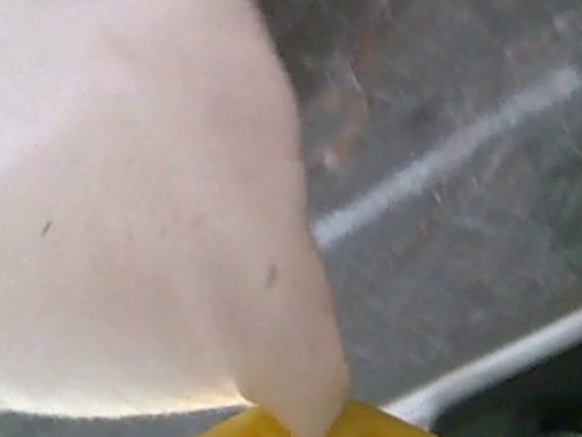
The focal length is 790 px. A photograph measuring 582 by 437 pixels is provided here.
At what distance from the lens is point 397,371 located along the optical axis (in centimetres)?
26.0

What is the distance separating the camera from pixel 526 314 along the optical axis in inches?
9.45

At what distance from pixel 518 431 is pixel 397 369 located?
4.5cm

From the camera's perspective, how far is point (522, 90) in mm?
205

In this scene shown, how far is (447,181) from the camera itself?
8.74 inches

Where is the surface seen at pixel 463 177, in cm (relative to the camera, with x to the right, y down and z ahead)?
(4.9, -1.2, 22.1)

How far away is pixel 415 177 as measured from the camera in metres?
0.22

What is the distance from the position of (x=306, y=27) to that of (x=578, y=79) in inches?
2.87

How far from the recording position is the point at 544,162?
0.703 ft

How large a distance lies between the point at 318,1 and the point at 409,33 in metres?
0.03

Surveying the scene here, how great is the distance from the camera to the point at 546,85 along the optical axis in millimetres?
203

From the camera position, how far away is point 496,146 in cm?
21.4

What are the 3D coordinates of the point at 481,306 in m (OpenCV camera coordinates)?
(0.058, 0.026, 0.242)

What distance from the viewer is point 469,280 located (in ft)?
0.78

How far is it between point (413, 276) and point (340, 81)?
0.214 feet

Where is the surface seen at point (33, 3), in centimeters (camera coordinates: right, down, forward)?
(-5.8, -4.8, 17.5)
